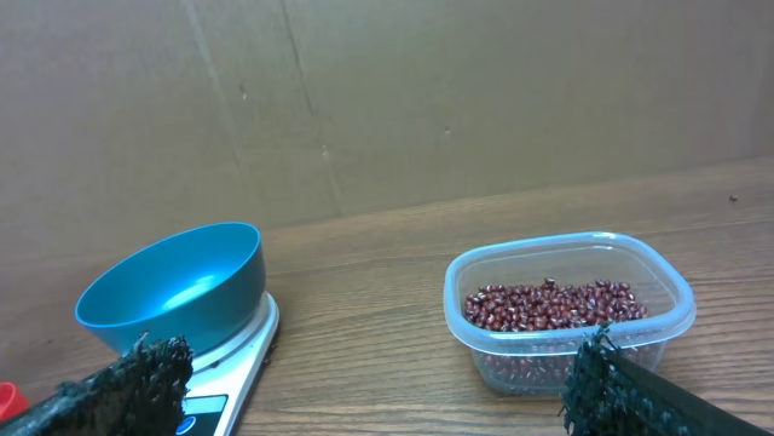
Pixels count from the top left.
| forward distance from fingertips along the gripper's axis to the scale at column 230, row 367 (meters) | 0.189 |
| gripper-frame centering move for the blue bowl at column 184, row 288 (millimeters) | 227 to the left and 187 down |
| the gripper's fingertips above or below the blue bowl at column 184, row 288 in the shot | below |
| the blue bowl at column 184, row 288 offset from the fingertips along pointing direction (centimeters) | 29.4 |
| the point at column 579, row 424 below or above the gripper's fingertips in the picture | below |
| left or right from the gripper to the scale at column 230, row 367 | left |
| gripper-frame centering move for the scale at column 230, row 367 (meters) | 0.138 to the left and 0.196 down |
